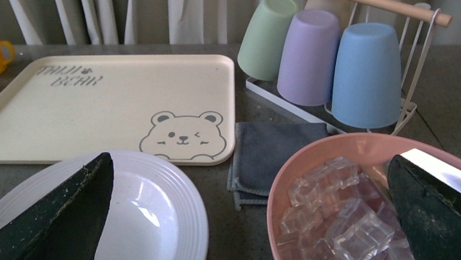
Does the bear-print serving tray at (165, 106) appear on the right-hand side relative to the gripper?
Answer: No
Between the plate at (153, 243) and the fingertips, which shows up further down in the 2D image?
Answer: The plate at (153, 243)
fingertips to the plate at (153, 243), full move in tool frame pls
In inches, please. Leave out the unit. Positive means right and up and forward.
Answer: -3.0, -8.5, 4.9
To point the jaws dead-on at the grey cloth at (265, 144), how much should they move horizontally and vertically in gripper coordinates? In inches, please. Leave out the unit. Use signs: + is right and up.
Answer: 1.8, -8.1
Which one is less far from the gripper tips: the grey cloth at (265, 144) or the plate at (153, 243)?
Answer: plate
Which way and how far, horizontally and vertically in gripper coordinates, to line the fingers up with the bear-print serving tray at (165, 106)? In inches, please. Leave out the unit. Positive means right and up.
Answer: -3.9, -8.3
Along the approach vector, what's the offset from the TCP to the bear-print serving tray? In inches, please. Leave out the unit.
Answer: 14.0
